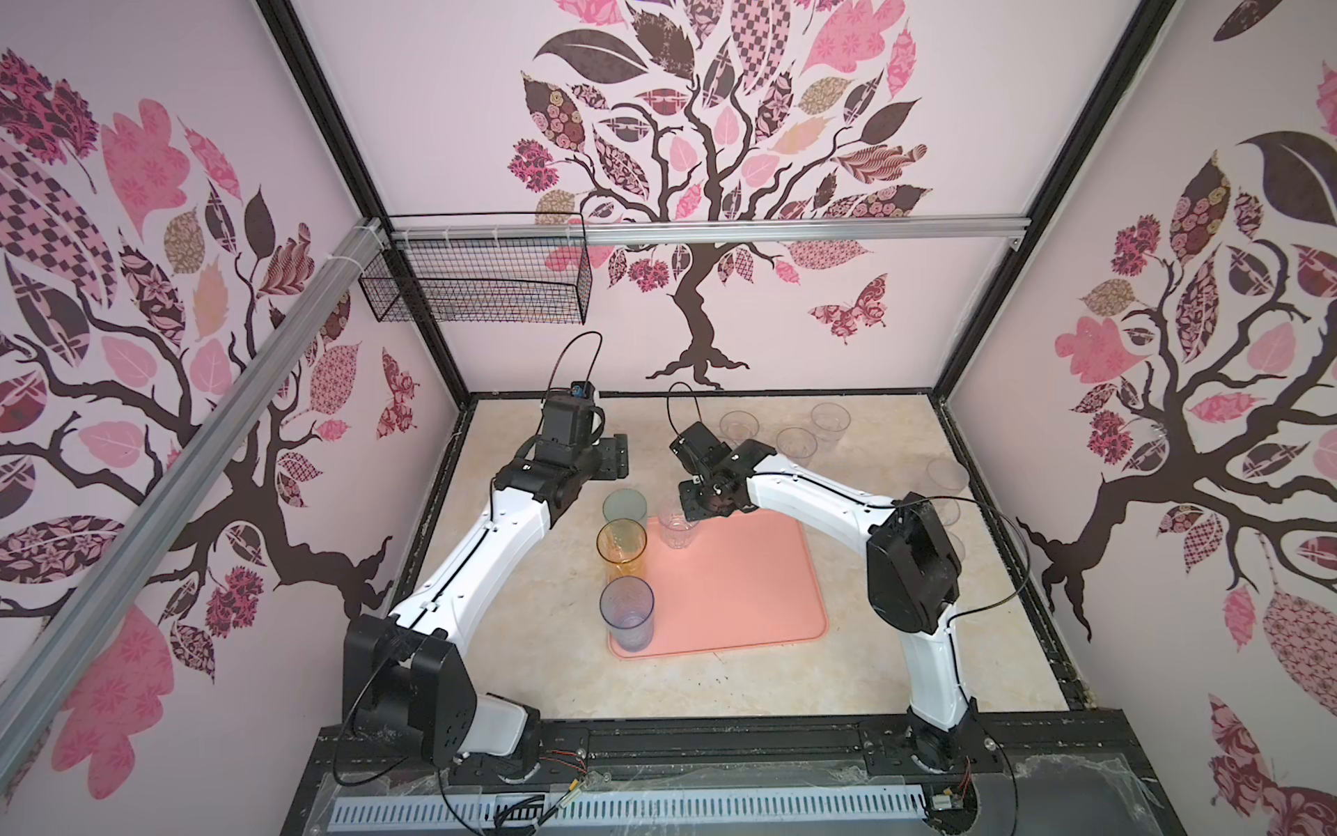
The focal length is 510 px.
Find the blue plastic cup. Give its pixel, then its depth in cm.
(627, 600), 80.8 cm
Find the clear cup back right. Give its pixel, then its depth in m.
(826, 423), 1.127 m
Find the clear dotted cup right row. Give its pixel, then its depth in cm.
(948, 475), 100.7 cm
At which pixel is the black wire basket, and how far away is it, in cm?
(429, 269), 96.1 cm
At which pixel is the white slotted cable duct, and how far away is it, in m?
(476, 807), 0.717 m
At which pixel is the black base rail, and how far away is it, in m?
(1047, 758), 0.752 m
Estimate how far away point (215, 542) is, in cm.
61.3
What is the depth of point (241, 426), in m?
0.607
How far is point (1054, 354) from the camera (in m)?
0.908
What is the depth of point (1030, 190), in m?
0.913
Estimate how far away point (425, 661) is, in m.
0.405
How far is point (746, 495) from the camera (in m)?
0.666
